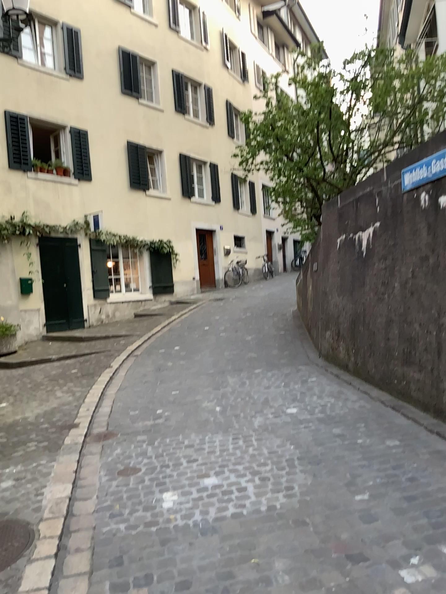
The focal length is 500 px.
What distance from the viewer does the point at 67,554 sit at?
2.59 m

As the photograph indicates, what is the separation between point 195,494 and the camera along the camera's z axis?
3129 millimetres

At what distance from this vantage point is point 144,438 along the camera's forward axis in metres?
4.25

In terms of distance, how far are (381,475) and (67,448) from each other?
2.52 m

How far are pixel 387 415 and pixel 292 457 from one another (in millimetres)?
1148

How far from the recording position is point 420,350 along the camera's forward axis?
4328 millimetres

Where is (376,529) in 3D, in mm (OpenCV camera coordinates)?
(782, 1201, 2543)

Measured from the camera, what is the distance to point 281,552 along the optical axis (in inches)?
95.4

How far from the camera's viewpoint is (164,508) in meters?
2.99

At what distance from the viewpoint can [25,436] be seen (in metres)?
4.45

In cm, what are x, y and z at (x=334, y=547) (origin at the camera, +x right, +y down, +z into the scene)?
(54, 123, 242)

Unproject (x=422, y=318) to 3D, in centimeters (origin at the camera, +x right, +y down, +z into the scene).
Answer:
(173, 20, 432)

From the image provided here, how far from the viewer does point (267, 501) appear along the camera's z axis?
295cm

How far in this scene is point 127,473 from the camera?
140 inches
